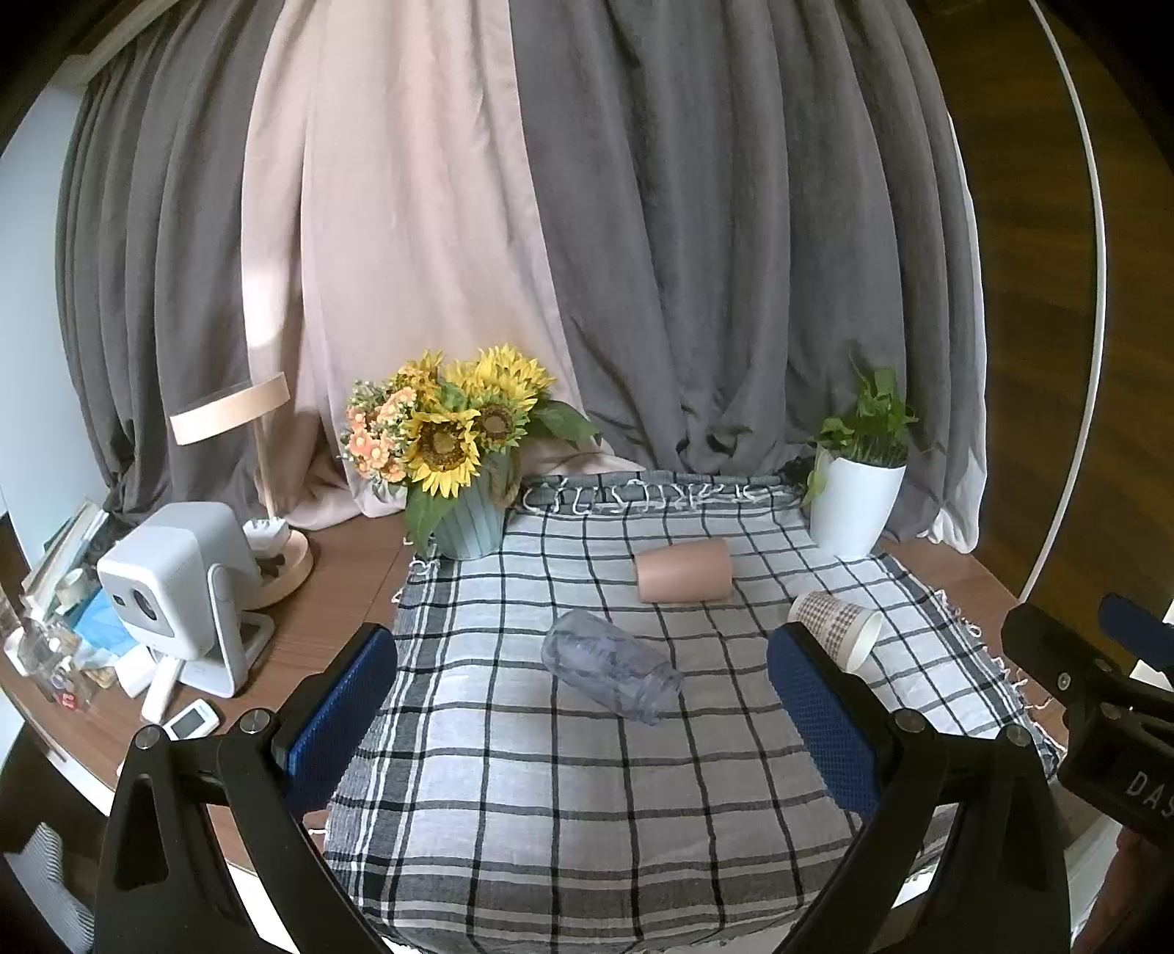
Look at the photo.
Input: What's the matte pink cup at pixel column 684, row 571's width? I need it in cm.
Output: 7.1
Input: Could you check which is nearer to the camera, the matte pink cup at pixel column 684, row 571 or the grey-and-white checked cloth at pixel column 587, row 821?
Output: grey-and-white checked cloth
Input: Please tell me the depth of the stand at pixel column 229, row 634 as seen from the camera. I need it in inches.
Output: 13.8
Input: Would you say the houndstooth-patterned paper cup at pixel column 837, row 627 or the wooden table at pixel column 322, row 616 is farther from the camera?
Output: wooden table
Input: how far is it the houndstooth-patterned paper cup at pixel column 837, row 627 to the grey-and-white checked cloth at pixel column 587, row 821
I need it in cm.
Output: 30.5
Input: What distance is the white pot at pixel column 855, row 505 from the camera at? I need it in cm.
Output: 54.4
